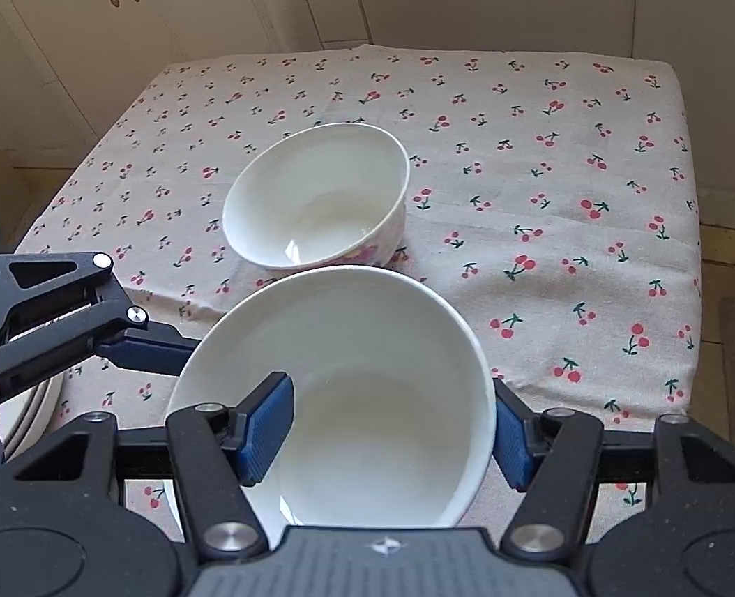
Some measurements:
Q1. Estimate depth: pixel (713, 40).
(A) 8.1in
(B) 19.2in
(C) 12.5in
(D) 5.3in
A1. (B) 19.2in

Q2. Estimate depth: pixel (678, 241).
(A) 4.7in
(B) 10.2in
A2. (B) 10.2in

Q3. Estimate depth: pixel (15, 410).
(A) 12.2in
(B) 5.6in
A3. (A) 12.2in

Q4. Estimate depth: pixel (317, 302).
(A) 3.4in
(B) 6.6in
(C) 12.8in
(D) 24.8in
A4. (B) 6.6in

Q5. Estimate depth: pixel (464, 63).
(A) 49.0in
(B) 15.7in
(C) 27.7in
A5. (B) 15.7in

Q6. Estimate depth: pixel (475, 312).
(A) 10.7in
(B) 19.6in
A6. (A) 10.7in

